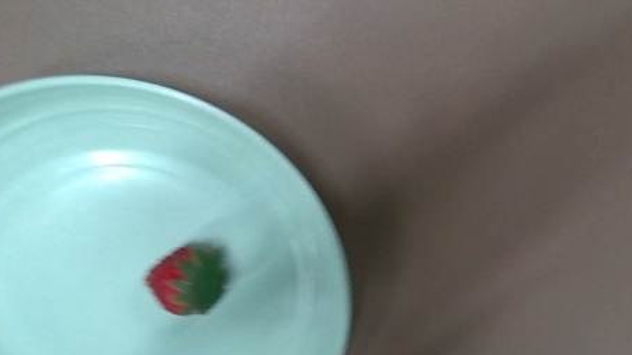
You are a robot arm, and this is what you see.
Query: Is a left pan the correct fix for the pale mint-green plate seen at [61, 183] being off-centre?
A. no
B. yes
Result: B
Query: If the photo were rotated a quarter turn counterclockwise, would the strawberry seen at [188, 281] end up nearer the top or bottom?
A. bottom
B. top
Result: A
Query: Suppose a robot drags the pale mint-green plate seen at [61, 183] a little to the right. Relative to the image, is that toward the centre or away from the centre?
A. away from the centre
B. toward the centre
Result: B
